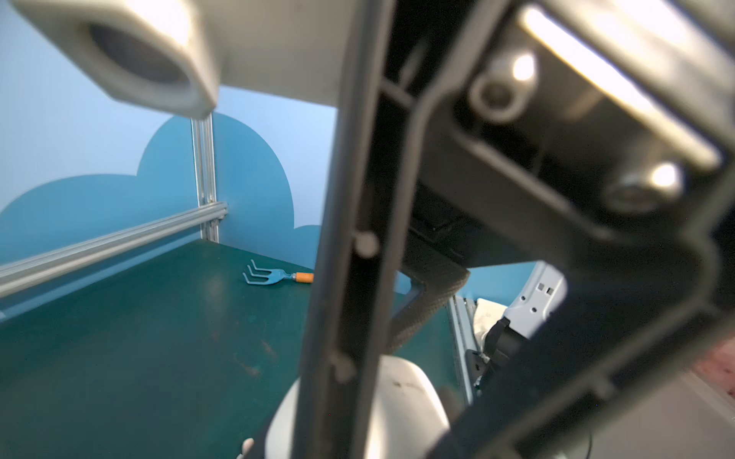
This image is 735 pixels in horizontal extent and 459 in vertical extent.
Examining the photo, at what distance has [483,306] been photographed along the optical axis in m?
0.665

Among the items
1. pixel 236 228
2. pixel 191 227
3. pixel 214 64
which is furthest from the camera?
pixel 236 228

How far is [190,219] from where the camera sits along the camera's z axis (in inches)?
25.30

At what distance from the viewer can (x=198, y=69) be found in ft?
0.201

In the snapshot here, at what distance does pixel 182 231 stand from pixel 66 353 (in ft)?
1.184

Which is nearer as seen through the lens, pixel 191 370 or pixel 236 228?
pixel 191 370

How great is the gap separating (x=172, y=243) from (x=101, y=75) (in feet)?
2.379

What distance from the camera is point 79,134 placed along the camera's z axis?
0.439 metres

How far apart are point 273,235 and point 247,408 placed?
0.481 meters

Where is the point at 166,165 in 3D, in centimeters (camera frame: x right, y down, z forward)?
(-45.4, -19.6, 60.1)

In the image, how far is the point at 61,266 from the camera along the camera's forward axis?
415 mm

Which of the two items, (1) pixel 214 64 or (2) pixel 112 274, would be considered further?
(2) pixel 112 274

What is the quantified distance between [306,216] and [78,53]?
0.658 m

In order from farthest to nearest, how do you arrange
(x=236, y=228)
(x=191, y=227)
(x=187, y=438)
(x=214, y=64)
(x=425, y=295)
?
(x=236, y=228) > (x=191, y=227) > (x=187, y=438) > (x=425, y=295) > (x=214, y=64)

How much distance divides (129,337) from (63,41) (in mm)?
492

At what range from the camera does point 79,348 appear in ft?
1.244

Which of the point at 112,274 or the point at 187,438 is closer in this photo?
the point at 187,438

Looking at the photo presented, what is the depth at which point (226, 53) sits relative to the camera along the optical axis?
0.208ft

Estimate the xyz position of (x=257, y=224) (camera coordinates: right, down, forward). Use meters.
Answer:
(-0.302, -0.083, 0.745)

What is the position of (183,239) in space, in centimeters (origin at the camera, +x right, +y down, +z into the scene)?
(-47.4, -4.0, 68.5)

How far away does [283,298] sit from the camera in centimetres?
56.7

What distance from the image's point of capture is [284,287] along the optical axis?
0.606 metres

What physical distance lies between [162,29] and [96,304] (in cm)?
60.3
